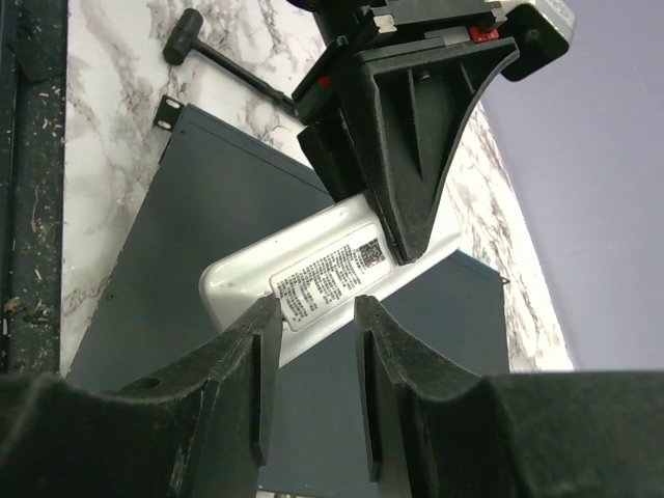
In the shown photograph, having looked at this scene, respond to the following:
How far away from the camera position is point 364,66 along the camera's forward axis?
15.7 centimetres

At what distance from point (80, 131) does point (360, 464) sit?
36.5cm

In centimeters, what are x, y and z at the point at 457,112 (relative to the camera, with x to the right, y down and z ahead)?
(5.8, -6.6, 19.3)

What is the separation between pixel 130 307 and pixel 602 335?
0.689 m

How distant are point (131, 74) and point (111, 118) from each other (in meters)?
0.058

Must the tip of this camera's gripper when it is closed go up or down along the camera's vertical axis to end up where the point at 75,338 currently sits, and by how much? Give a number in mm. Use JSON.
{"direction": "down", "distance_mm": 43}

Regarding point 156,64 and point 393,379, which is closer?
point 393,379

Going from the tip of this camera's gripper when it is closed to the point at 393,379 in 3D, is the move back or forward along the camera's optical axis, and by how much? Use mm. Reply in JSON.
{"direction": "back", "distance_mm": 75}

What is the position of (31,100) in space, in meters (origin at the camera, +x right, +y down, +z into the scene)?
(-0.260, -0.129, 0.345)

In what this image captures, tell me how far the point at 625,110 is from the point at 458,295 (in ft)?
1.427

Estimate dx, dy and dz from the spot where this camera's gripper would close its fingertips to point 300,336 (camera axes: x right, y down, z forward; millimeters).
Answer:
(-8, 14, 12)

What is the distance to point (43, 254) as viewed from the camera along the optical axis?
31.0 centimetres

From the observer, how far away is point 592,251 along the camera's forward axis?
66.4 cm

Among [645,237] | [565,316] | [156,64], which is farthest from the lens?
[565,316]

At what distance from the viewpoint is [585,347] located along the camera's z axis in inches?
26.33

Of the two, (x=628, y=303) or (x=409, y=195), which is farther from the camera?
(x=628, y=303)

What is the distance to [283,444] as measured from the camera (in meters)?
0.303

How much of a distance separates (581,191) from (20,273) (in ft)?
2.502

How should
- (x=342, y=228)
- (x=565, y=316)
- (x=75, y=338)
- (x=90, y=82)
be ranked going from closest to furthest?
(x=342, y=228) < (x=75, y=338) < (x=90, y=82) < (x=565, y=316)

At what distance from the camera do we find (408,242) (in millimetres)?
176

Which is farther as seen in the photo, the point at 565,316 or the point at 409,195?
the point at 565,316

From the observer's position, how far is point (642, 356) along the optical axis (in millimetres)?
604

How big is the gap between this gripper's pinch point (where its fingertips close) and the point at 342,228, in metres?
0.038

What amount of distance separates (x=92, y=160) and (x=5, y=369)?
17.2 cm

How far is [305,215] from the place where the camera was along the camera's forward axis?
0.395 meters

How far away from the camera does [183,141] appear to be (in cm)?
34.5

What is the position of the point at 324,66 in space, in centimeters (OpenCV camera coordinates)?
(-0.5, -8.2, 18.1)
